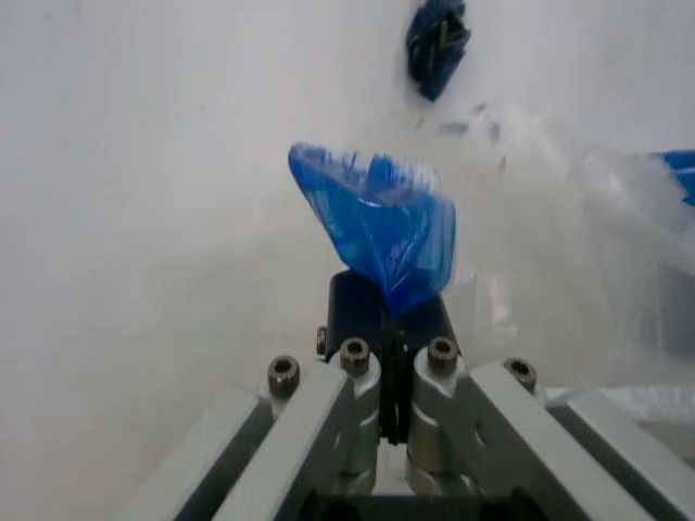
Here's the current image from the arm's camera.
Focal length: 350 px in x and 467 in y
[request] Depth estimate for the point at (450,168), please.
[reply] 15.3 in
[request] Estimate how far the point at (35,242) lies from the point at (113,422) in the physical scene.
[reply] 6.1 in
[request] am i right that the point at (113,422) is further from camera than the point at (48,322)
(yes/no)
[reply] Yes
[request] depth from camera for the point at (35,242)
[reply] 11.0 in
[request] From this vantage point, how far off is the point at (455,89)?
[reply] 14.2 in
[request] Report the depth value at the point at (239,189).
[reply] 12.7 in
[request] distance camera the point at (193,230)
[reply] 12.6 in
